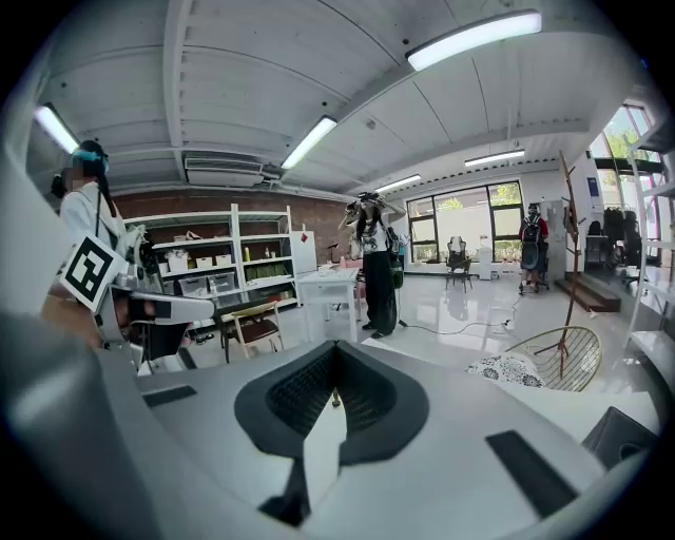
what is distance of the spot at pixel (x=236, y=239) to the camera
Roughly 232.8 centimetres from the viewpoint.
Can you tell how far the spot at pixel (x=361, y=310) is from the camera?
About 264.4 centimetres from the camera.
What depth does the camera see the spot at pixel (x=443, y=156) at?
Estimated at 240.7 centimetres.
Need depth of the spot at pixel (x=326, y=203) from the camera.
The camera is 432.3 centimetres from the spot at pixel (x=326, y=203).
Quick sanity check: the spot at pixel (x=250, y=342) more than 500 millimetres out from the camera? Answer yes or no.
Yes.
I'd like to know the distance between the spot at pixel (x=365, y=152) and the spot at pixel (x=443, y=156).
Roughly 153.6 centimetres in a straight line.
